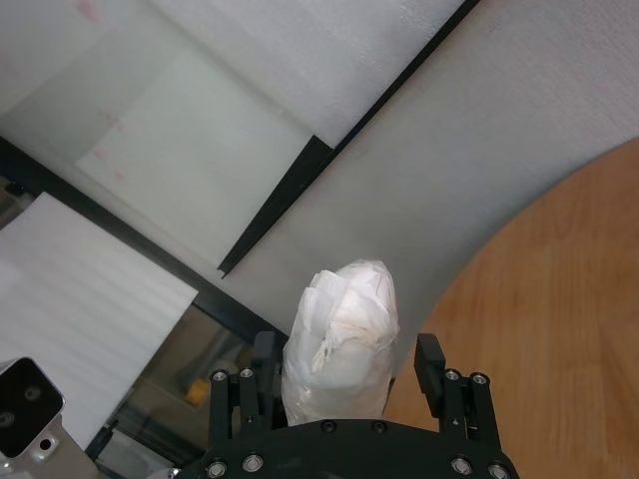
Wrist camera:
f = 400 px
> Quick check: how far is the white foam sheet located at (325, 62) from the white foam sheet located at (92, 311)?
195.1 centimetres
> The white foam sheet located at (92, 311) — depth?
199.2 centimetres
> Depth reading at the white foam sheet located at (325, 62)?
55.3 centimetres
